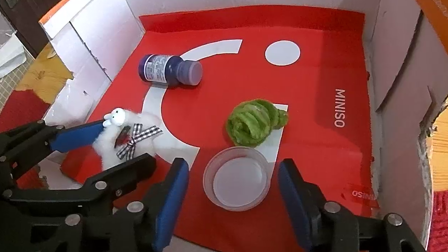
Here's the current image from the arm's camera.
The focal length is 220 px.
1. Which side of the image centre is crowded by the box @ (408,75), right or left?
right
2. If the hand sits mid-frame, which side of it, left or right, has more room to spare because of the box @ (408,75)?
left
